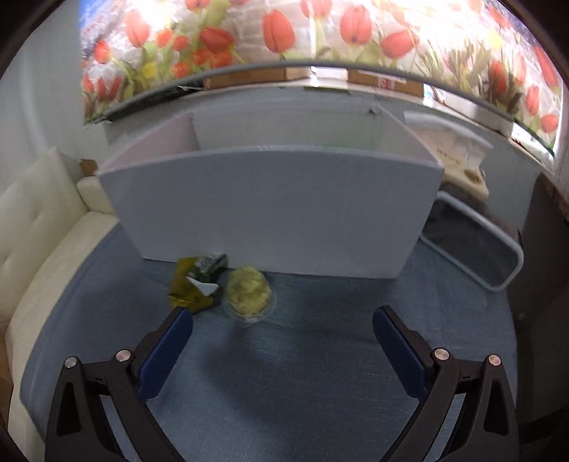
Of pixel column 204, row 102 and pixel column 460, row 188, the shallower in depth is pixel column 460, row 188.
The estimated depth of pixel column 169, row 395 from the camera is 124 mm.
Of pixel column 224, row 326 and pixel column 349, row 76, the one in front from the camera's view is pixel column 224, row 326.
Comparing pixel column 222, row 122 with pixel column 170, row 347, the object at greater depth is pixel column 222, row 122.
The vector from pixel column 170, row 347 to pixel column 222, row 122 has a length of 314 mm.
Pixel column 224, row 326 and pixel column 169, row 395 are 78 mm apart.
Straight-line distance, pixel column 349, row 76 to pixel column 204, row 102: 383 mm.
